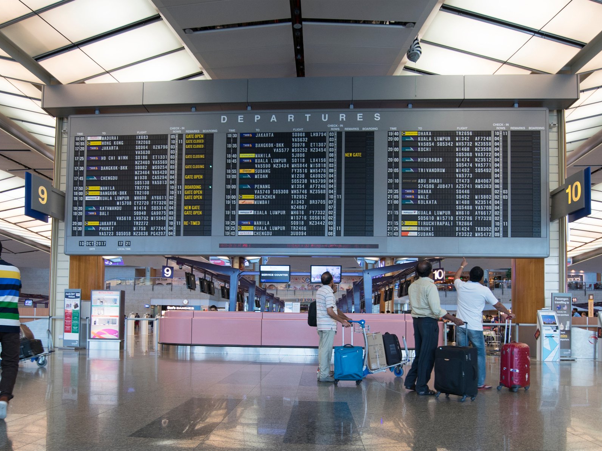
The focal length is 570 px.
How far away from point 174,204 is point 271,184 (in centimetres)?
177

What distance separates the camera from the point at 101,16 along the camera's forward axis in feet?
28.8

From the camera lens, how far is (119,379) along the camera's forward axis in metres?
7.22

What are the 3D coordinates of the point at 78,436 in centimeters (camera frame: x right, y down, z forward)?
(-154, 146, 393)

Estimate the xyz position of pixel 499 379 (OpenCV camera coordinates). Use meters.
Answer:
(2.73, 2.12, 7.83)

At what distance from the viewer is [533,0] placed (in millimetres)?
8153

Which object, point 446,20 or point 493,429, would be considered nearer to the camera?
point 493,429

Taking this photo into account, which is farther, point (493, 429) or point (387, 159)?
point (387, 159)

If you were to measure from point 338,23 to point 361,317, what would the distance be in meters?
5.93

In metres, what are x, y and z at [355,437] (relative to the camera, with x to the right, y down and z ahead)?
(0.39, 1.52, 4.07)

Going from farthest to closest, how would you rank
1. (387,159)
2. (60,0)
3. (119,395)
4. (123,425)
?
(387,159), (60,0), (119,395), (123,425)

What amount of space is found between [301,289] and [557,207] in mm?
39424

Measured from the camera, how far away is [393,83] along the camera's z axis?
1049 cm

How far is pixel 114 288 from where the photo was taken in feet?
146

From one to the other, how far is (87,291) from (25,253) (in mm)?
31063

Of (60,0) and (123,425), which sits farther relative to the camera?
(60,0)

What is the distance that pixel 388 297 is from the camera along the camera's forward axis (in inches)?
969

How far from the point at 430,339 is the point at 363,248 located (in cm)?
332

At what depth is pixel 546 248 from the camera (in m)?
9.65

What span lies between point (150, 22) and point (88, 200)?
11.1 feet

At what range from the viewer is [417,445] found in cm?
386

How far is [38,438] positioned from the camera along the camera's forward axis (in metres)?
3.88

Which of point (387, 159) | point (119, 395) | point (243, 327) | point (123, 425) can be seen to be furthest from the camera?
point (243, 327)
